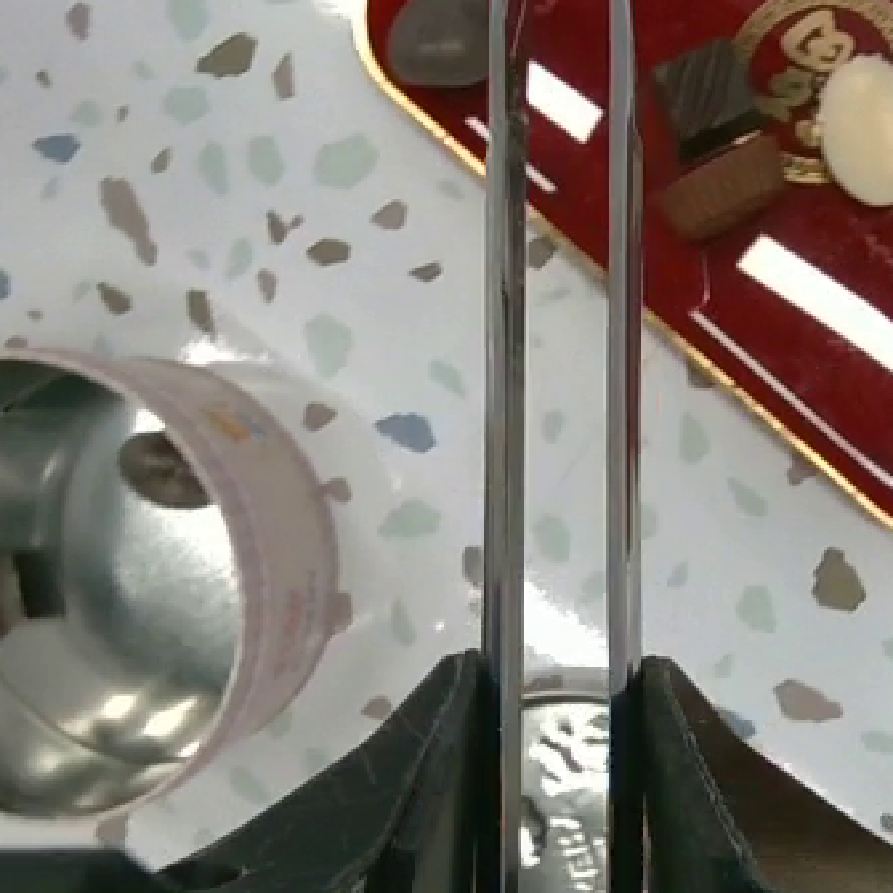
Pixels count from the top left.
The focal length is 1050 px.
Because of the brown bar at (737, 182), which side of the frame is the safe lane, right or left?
Left.
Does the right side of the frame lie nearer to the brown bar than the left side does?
Yes.
